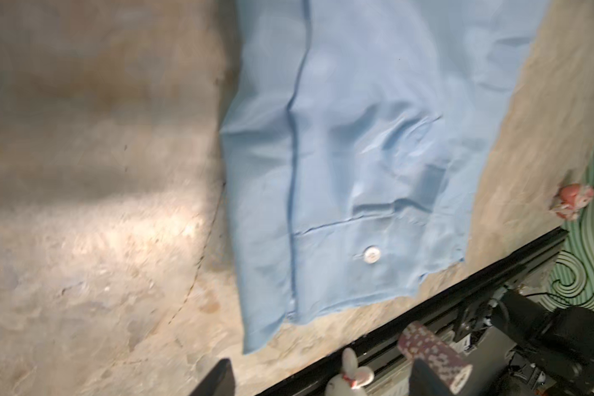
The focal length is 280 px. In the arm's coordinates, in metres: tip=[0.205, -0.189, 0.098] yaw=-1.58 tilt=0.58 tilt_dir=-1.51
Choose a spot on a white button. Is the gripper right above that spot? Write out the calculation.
White button: at (373, 252)
Going straight down, the gripper lands at: (255, 279)
Offset right in the picture ≈ 0.086 m
Offset up in the picture ≈ -0.020 m (measured parallel to the ground, though from here the point appears above the landing spot)
Picture right, in the arm's axes = (cos(yaw), sin(yaw)) = (cos(-1.58), sin(-1.58)) = (-0.009, -1.000)
Picture up, in the arm's axes = (-sin(yaw), cos(yaw)) = (1.000, -0.009)
Move = offset right × picture right + offset up × picture up = 0.086 × (-0.009, -1.000) + (-0.020) × (1.000, -0.009) = (-0.021, -0.086) m
New position = tip + move = (0.205, -0.189) + (-0.021, -0.086) = (0.184, -0.275) m
Distance to move = √((-0.021)² + (-0.086)²) = 0.089 m
Lined up (within 0.02 m)? 0.089 ≥ 0.02, so no
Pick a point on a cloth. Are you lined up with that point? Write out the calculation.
Cloth: at (387, 39)
Going straight down, the gripper lands at: (255, 279)
Offset right in the picture ≈ 0.078 m
Offset up in the picture ≈ 0.099 m
Picture right, in the arm's axes = (cos(yaw), sin(yaw)) = (cos(-1.58), sin(-1.58)) = (-0.009, -1.000)
Picture up, in the arm's axes = (-sin(yaw), cos(yaw)) = (1.000, -0.009)
Move = offset right × picture right + offset up × picture up = 0.078 × (-0.009, -1.000) + 0.099 × (1.000, -0.009) = (0.098, -0.079) m
New position = tip + move = (0.205, -0.189) + (0.098, -0.079) = (0.303, -0.268) m
Distance to move = √(0.098² + (-0.079)²) = 0.126 m
Lined up (within 0.02 m)? 0.126 ≥ 0.02, so no
